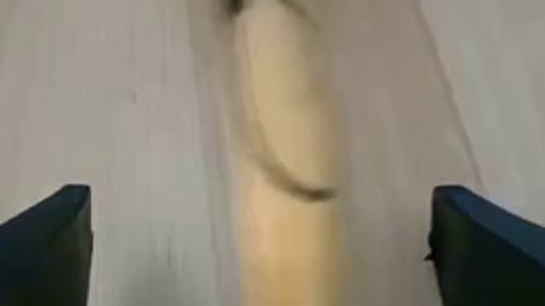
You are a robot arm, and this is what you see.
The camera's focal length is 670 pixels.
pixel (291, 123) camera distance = 13 cm
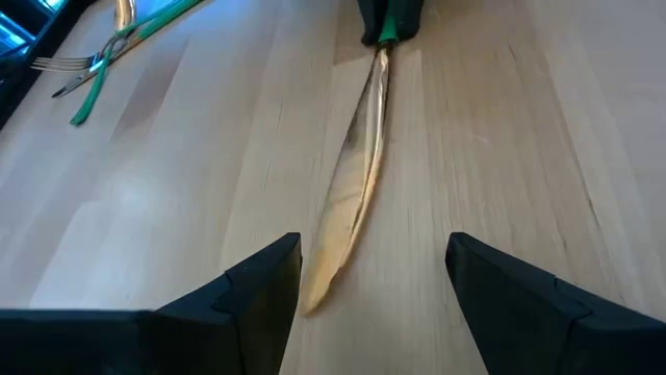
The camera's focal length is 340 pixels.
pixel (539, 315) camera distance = 6 cm
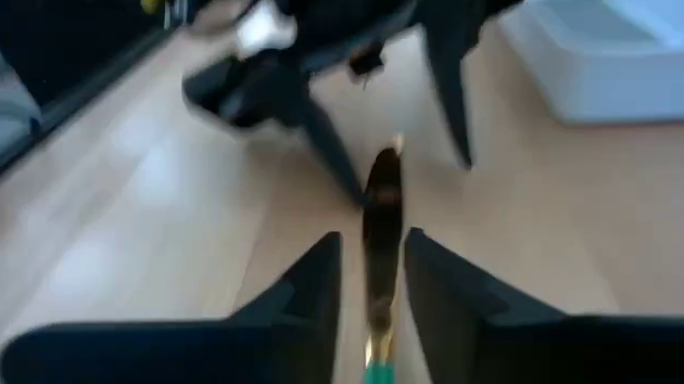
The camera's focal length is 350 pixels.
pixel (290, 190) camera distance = 19 cm
